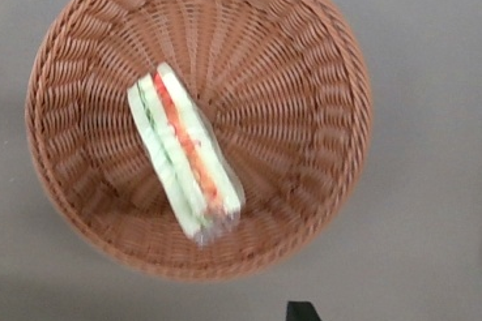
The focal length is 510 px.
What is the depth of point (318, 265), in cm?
52.4
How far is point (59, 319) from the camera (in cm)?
54.5
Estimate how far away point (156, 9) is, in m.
0.45
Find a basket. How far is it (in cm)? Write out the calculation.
Location: (263, 51)
Edge pixels: (26, 112), (370, 112)
Apparent size = 370 - 26 = 344 px
True size ≈ 29.0 cm
Depth = focal length * true size / apparent size = 510 * 29.0 / 344 = 43.0 cm
